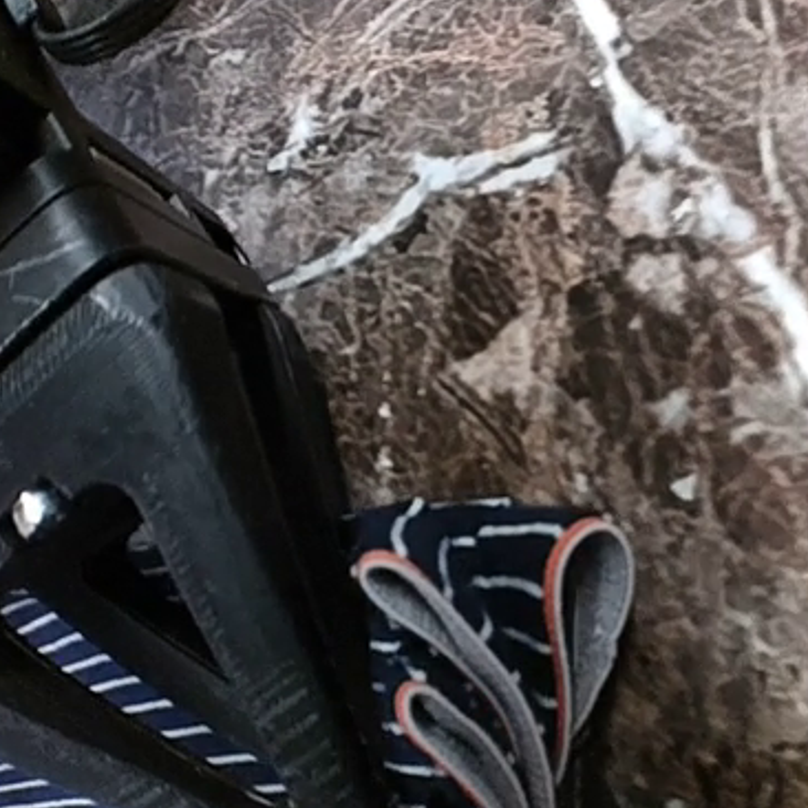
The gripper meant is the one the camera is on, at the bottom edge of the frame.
Q: the 3d offset from hand to the cloth seen at 495,557 in hand frame
Use millimetres.
A: 4 mm left, then 31 mm up, then 14 mm forward
